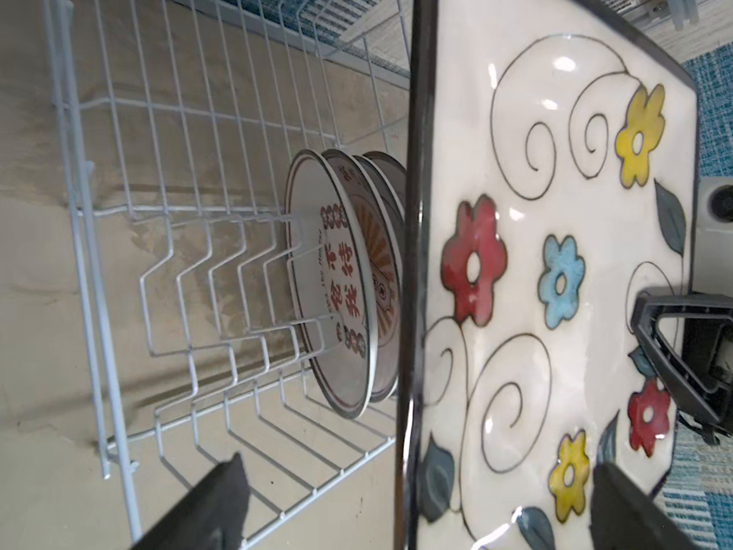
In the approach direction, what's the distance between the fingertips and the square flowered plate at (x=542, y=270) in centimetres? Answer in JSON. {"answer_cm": 7.0}
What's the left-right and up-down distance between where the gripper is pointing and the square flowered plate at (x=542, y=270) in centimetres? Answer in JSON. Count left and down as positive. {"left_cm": -4.4, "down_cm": -1.2}
